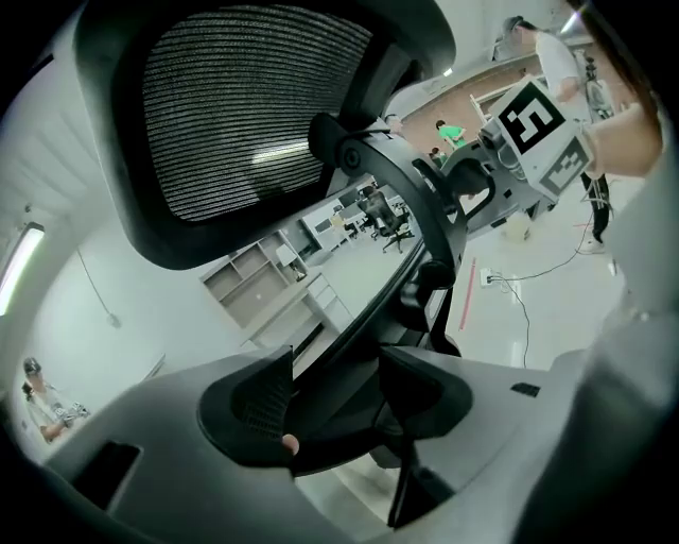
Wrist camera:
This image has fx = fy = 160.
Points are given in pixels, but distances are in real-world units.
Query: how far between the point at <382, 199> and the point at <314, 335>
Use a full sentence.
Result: The vector from the point at <382, 199> to the point at <314, 335> has a length of 7 ft.
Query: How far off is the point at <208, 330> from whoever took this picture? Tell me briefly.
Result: The point at <208, 330> is at a depth of 4 ft.
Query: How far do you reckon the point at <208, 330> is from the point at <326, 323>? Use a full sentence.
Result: The direct distance between the point at <208, 330> and the point at <326, 323> works out to 4 ft.
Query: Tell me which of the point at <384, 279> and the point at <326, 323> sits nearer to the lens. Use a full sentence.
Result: Measured from the camera, the closer of the point at <384, 279> and the point at <326, 323> is the point at <326, 323>.
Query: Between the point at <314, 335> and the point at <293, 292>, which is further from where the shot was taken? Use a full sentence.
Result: For the point at <293, 292> versus the point at <314, 335>, the deeper object is the point at <314, 335>.
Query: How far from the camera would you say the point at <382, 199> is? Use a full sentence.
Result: In this image, the depth of the point at <382, 199> is roughly 7 ft.
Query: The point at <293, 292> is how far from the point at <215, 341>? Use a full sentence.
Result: Taking depth into account, the point at <215, 341> and the point at <293, 292> are 3 ft apart.
